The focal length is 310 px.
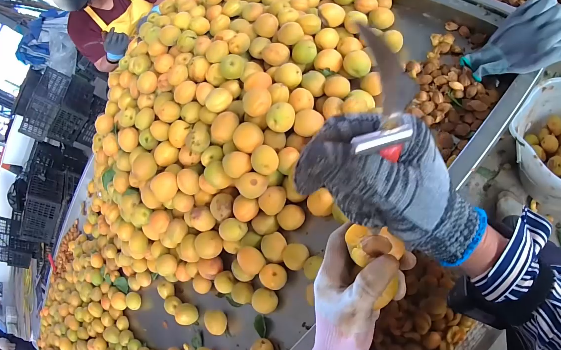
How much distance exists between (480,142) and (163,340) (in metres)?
0.733

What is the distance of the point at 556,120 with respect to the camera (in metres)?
0.511

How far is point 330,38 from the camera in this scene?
520 millimetres

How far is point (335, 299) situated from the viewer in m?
0.244

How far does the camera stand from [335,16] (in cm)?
49.8

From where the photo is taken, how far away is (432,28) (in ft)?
1.564

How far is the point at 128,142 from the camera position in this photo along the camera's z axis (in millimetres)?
573

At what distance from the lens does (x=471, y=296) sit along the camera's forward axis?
0.217 metres

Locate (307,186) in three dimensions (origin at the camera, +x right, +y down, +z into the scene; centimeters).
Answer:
(1.5, 0.6, 17.3)

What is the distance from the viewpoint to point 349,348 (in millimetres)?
227

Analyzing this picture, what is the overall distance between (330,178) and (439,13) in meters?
0.511

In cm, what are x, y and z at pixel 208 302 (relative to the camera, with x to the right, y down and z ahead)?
(-15.0, 24.5, 55.7)

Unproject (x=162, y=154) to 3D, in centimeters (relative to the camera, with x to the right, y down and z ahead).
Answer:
(-22.5, -4.5, 55.0)

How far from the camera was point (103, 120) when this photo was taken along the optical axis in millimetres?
590

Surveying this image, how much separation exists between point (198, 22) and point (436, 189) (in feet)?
1.864

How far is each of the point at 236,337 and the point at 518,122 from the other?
28.20 inches
